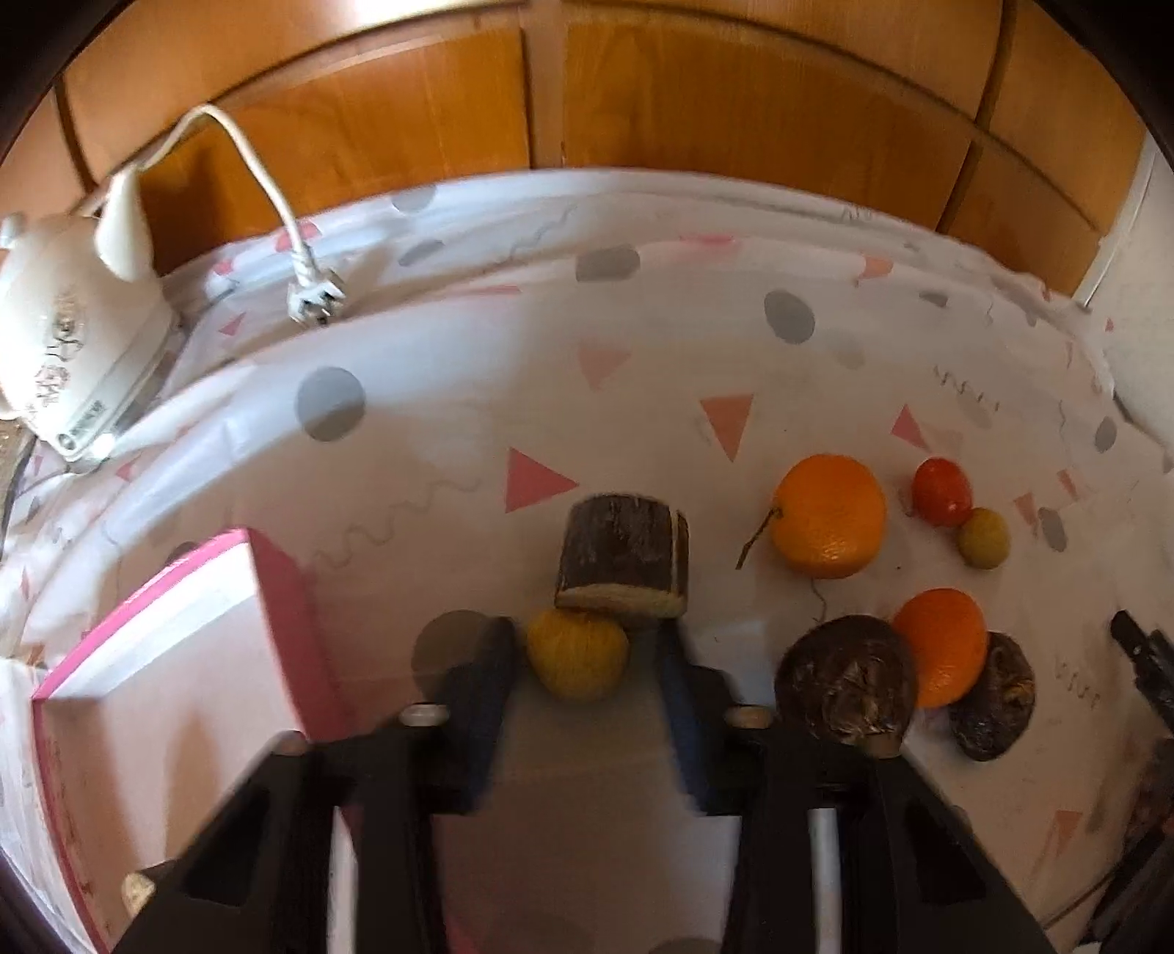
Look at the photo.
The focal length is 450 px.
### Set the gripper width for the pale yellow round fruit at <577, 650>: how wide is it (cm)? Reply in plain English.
A gripper closing on the pale yellow round fruit at <577, 650> needs an opening of about 2.6 cm.

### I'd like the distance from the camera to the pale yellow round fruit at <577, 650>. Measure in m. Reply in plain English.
Relative to the camera, the pale yellow round fruit at <577, 650> sits at a depth of 0.106 m.

